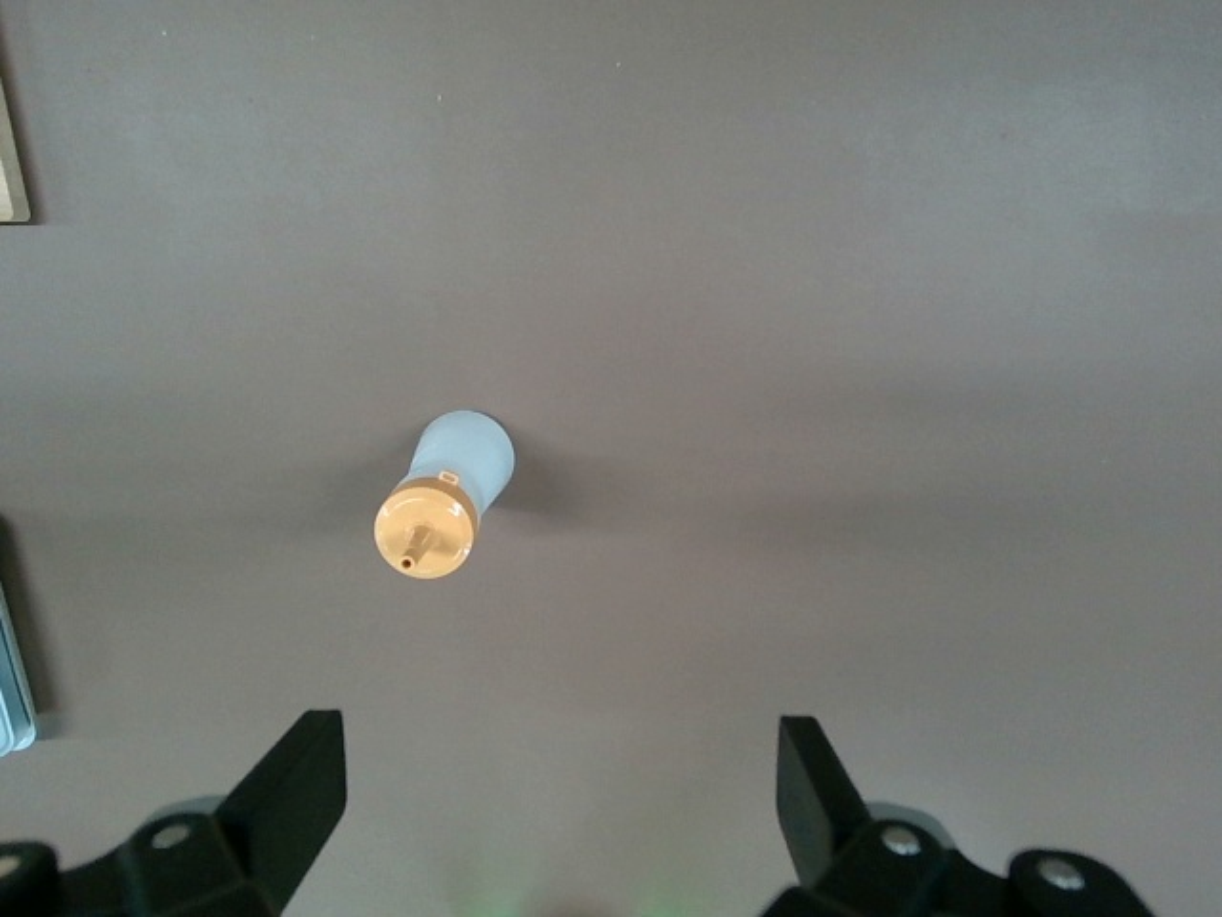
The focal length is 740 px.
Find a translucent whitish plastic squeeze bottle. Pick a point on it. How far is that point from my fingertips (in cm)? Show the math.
Where the fingertips would meet: pixel (567, 731), depth ≈ 16.4 cm
Translucent whitish plastic squeeze bottle: pixel (426, 526), depth ≈ 39.4 cm
Forward = object depth − fingertip depth = 39.4 − 16.4 = 23.0 cm
Right of the fingertips ≈ -9.0 cm
Down from the fingertips ≈ -2.5 cm
Distance = √(forward² + right² + down²) = √(23.0² + (-9.0)² + (-2.5)²) = 24.8 cm
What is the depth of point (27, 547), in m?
0.564
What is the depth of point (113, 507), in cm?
55.6
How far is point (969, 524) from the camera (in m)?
0.573
